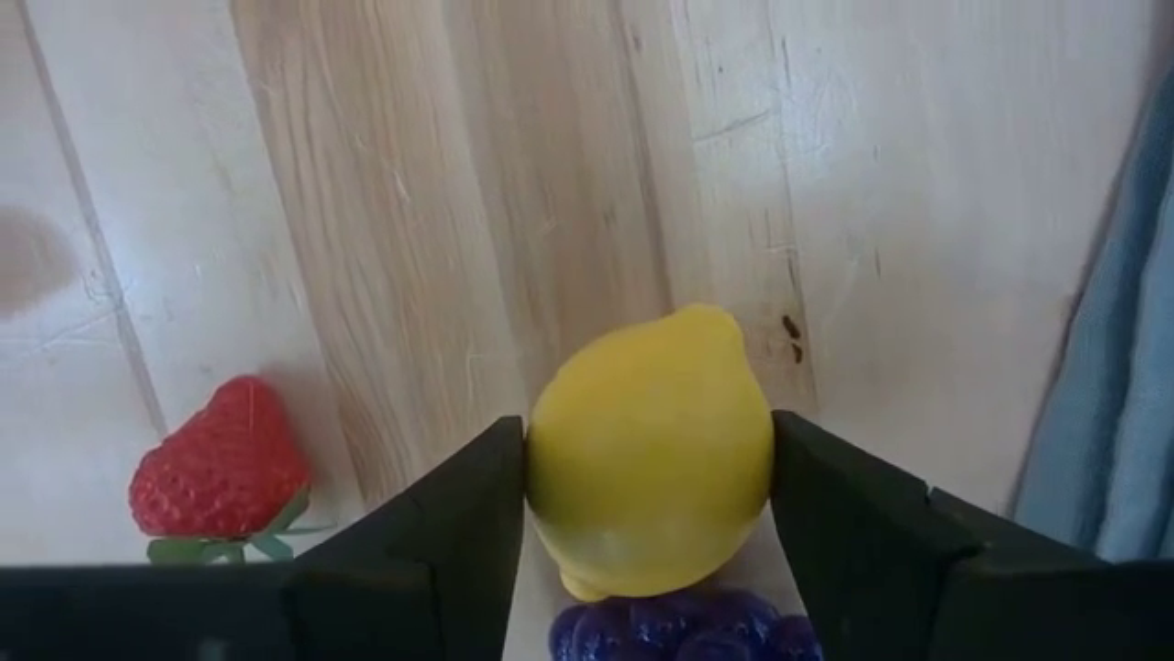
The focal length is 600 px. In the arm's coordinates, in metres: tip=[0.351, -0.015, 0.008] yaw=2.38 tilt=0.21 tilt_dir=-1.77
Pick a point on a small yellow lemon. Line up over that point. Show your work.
Small yellow lemon: pixel (650, 450)
Spot straight below the gripper: (648, 435)
Error right in the image ≈ 0.000 m
Error up in the image ≈ 0.004 m
Image right, in the arm's axes = (cos(yaw), sin(yaw)) = (cos(2.38), sin(2.38)) = (-0.724, 0.690)
Image up, in the arm's axes = (-sin(yaw), cos(yaw)) = (-0.690, -0.724)
Move = error right * image right + error up * image up = 0.000 * (-0.724, 0.690) + 0.004 * (-0.690, -0.724) = (-0.003, -0.003) m
Goal = tip + move = (0.351, -0.015) + (-0.003, -0.003) = (0.348, -0.018) m
Distance to move = sqrt((-0.003)^2 + (-0.003)^2) = 0.004 m
Lined up already (within 0.02 m)? 0.004 < 0.02, so yes
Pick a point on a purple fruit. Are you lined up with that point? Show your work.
Purple fruit: pixel (679, 630)
Spot straight below the gripper: (648, 435)
Error right in the image ≈ 0.007 m
Error up in the image ≈ -0.040 m
Image right, in the arm's axes = (cos(yaw), sin(yaw)) = (cos(2.38), sin(2.38)) = (-0.724, 0.690)
Image up, in the arm's axes = (-sin(yaw), cos(yaw)) = (-0.690, -0.724)
Move = error right * image right + error up * image up = 0.007 * (-0.724, 0.690) + (-0.040) * (-0.690, -0.724) = (0.023, 0.034) m
Goal = tip + move = (0.351, -0.015) + (0.023, 0.034) = (0.374, 0.019) m
Distance to move = sqrt(0.023^2 + 0.034^2) = 0.041 m
Lined up (within 0.02 m)? 0.041 >= 0.02, so no
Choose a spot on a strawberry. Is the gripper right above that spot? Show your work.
Strawberry: pixel (219, 467)
Spot straight below the gripper: (648, 435)
Error right in the image ≈ -0.082 m
Error up in the image ≈ -0.008 m
Image right, in the arm's axes = (cos(yaw), sin(yaw)) = (cos(2.38), sin(2.38)) = (-0.724, 0.690)
Image up, in the arm's axes = (-sin(yaw), cos(yaw)) = (-0.690, -0.724)
Move = error right * image right + error up * image up = -0.082 * (-0.724, 0.690) + (-0.008) * (-0.690, -0.724) = (0.065, -0.051) m
Goal = tip + move = (0.351, -0.015) + (0.065, -0.051) = (0.416, -0.066) m
Distance to move = sqrt(0.065^2 + (-0.051)^2) = 0.083 m
Lined up (within 0.02 m)? 0.083 >= 0.02, so no
